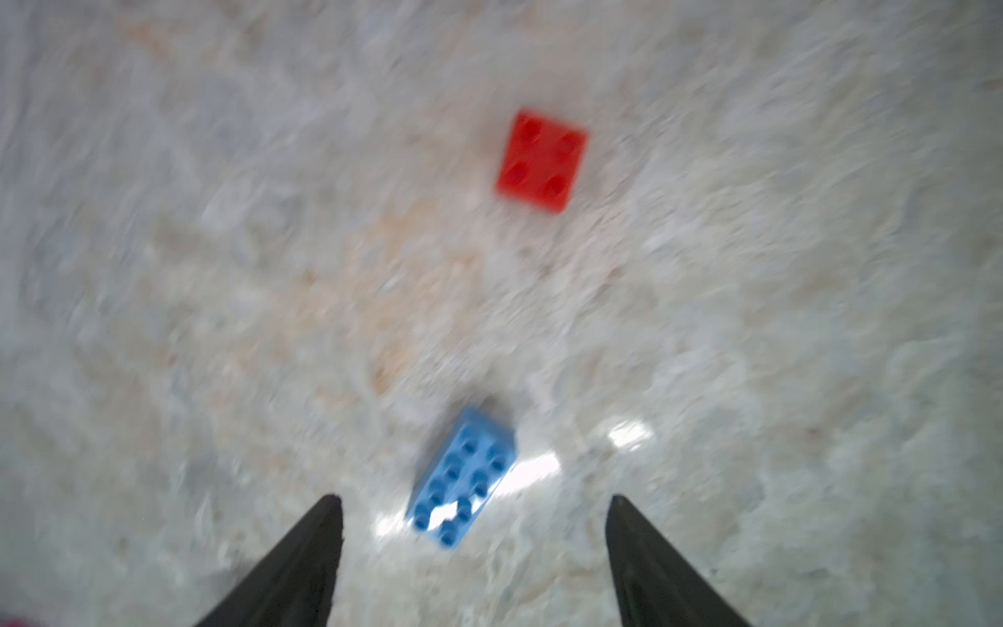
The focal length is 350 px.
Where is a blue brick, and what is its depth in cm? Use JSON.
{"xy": [475, 458], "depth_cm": 17.7}
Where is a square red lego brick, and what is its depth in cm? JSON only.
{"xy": [545, 151], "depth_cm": 15.2}
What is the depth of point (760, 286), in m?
0.174
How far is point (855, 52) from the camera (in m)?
0.152
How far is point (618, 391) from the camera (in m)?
0.188
